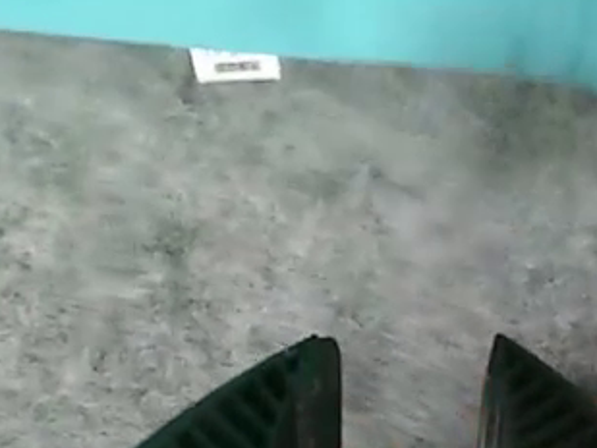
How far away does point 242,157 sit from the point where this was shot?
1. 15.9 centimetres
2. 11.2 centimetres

1

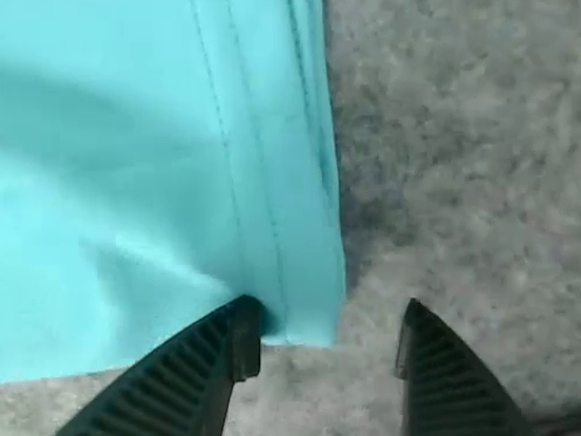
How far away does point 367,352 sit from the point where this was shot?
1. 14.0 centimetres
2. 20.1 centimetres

1

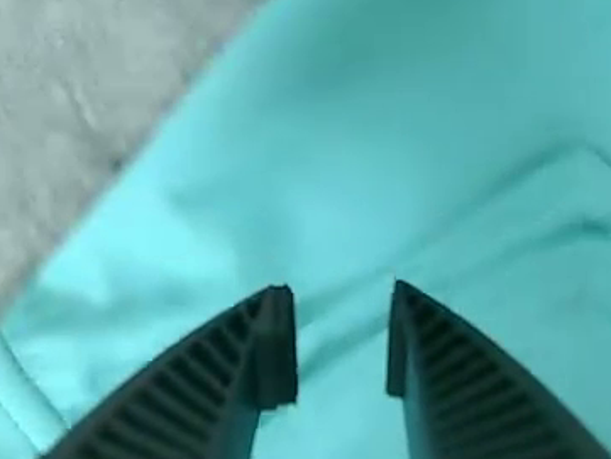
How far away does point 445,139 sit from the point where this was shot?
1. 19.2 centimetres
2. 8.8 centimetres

1

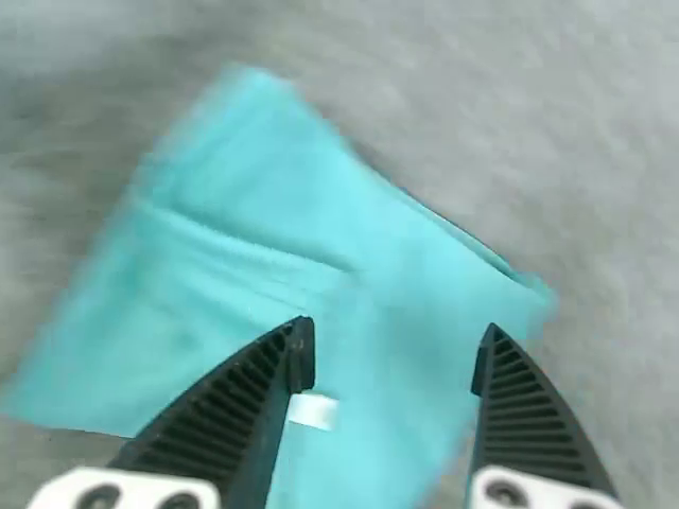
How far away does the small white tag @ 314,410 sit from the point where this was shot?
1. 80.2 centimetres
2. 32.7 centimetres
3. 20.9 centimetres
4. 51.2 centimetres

3

